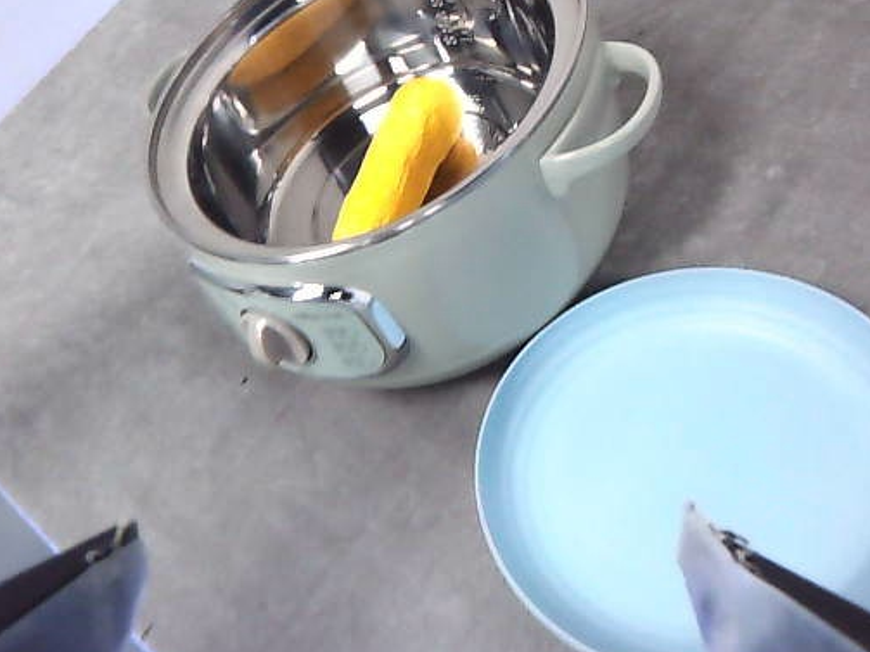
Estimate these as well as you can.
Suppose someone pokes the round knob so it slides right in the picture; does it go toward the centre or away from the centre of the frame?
Toward the centre
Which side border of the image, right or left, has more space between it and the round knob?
Right
